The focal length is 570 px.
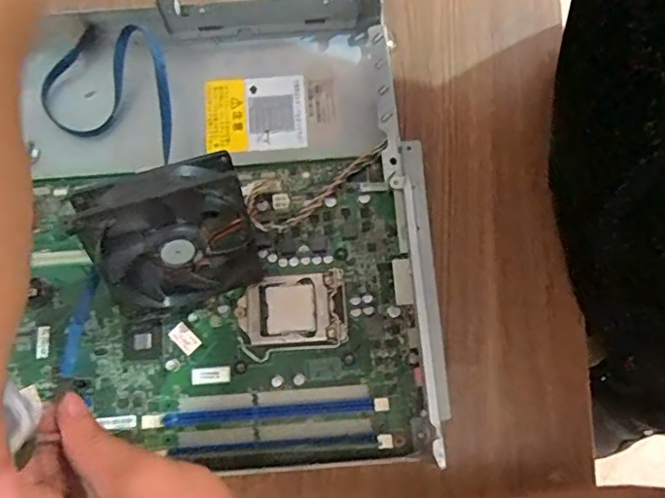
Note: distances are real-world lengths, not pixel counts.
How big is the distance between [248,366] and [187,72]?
222 millimetres

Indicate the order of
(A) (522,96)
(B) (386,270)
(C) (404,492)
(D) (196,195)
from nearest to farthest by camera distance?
(D) (196,195), (C) (404,492), (B) (386,270), (A) (522,96)

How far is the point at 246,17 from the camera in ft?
1.458

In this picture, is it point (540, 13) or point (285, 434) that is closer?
point (285, 434)

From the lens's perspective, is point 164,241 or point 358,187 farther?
point 358,187

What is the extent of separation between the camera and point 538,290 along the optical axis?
0.398m

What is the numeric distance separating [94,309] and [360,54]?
26.6 cm

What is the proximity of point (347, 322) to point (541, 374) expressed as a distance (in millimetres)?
135

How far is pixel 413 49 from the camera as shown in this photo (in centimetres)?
43.3

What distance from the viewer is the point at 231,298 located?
38.1 centimetres

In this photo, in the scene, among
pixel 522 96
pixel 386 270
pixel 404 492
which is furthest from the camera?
pixel 522 96

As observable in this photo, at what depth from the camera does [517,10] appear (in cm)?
44.9

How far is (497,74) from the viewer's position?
0.433m

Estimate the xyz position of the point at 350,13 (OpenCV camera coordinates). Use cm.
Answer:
(1.4, -18.2, 44.0)

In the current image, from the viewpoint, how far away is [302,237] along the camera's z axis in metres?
0.394

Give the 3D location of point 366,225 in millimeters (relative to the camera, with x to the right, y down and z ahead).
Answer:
(23, -16, 395)

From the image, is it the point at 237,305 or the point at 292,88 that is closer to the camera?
the point at 237,305

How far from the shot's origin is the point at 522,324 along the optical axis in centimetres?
39.2

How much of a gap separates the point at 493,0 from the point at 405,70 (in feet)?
0.325

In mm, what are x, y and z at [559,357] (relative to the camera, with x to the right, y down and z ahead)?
(154, 74, 387)

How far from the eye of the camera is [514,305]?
0.394m

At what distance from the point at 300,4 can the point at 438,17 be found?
0.108 m

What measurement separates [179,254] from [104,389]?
0.109 m
